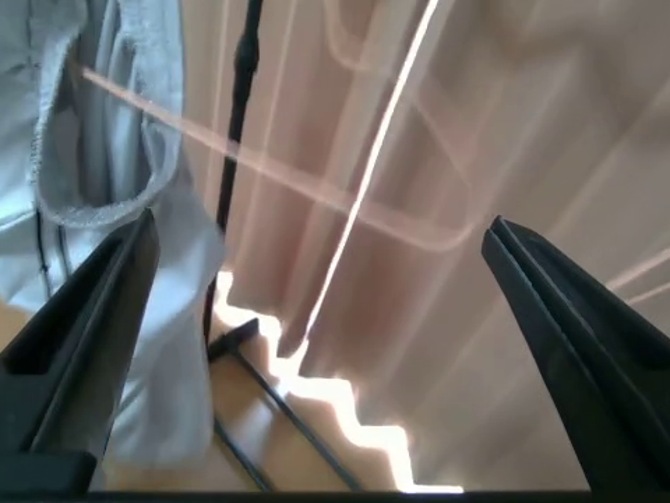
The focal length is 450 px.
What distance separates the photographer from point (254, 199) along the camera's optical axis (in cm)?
95.6

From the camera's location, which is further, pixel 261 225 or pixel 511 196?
pixel 261 225

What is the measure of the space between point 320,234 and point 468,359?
36.1 centimetres

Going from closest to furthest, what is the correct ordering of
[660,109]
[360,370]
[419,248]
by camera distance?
[660,109], [419,248], [360,370]

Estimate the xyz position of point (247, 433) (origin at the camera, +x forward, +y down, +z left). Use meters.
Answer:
(1.011, 0.414, 0.199)

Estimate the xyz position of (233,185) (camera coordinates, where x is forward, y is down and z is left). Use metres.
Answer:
(0.994, -0.147, 0.226)

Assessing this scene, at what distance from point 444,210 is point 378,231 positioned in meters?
0.12

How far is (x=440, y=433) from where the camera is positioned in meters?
1.00

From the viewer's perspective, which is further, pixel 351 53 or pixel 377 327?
pixel 377 327

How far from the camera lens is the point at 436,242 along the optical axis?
76.2 centimetres

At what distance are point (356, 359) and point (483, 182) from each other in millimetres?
542

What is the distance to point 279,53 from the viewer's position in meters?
0.76

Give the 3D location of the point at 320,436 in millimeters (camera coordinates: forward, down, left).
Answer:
(1044, 427, 35)

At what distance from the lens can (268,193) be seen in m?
0.92

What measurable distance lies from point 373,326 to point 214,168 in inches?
19.07

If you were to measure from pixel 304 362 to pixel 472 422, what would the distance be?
0.42m

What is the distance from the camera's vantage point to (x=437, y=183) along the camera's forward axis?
70.6 centimetres

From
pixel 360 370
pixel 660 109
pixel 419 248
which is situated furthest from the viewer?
pixel 360 370

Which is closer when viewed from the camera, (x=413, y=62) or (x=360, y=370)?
(x=413, y=62)

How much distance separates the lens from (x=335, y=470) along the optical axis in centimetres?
100.3

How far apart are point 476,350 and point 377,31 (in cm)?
54.7

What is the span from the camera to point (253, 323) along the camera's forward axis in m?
1.19

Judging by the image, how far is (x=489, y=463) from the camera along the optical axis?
37.82 inches
